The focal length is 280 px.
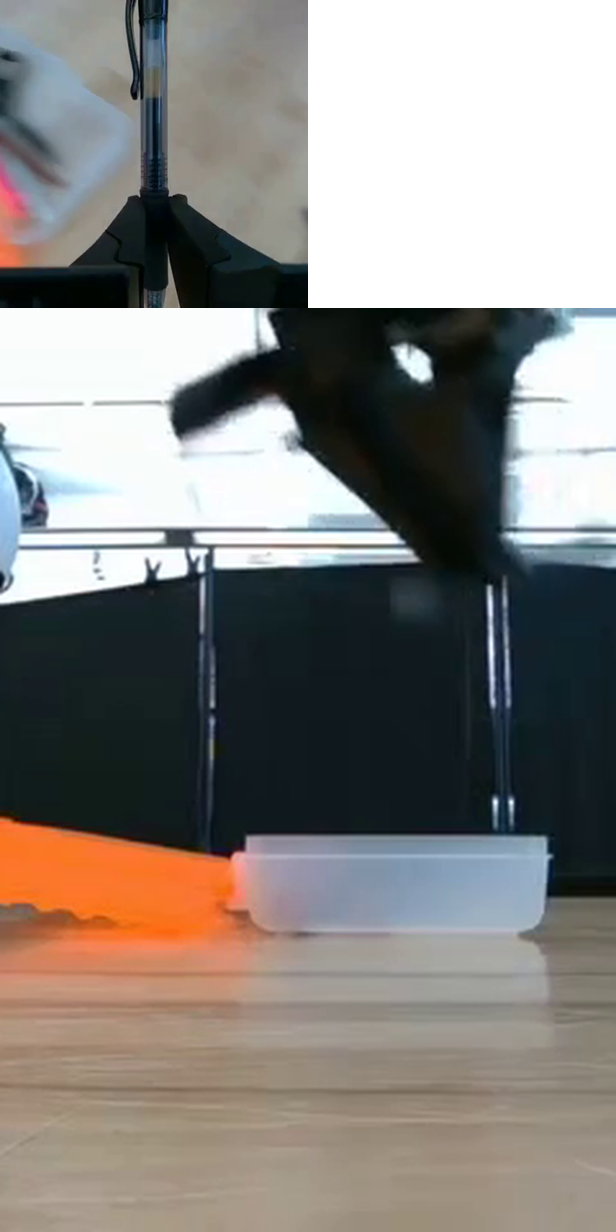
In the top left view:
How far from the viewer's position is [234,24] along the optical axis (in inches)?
10.98

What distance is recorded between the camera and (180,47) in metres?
0.274

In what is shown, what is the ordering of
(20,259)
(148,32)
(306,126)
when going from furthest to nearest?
(306,126) → (20,259) → (148,32)

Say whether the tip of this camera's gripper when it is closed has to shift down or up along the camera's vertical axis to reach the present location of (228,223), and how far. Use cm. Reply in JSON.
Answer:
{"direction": "down", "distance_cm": 3.5}

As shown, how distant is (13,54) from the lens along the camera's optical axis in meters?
0.266

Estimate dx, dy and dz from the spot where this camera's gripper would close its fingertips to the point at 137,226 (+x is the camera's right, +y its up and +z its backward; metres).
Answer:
(-0.003, 0.000, 0.032)

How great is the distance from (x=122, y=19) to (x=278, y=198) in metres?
0.225

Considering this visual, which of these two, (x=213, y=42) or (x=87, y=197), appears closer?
(x=87, y=197)

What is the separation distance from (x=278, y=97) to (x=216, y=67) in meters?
0.060

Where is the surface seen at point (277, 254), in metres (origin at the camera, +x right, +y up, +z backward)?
(0.092, -0.076, -0.217)

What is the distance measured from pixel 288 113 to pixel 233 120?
47mm

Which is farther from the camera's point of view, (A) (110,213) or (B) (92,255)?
(A) (110,213)

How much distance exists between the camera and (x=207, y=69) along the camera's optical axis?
0.266 meters

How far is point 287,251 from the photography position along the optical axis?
0.714ft

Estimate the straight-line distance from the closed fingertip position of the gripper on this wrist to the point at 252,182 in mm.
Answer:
148

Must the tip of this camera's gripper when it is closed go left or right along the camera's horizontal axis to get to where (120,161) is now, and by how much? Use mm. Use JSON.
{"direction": "left", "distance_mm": 28}

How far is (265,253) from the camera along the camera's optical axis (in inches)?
8.57

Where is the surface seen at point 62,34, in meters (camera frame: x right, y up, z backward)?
(-0.095, 0.123, -0.278)

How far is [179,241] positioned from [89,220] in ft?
0.527

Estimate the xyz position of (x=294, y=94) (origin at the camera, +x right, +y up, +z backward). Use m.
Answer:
(0.122, 0.052, -0.256)

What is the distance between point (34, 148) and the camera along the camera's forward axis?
0.795 ft

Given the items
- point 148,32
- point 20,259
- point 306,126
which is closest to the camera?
point 148,32

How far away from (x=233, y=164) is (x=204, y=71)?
0.302 feet

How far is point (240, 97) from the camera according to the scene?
0.257 meters

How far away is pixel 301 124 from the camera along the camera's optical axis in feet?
0.811

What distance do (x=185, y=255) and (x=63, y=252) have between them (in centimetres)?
17.3

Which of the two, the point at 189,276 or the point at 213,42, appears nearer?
the point at 189,276
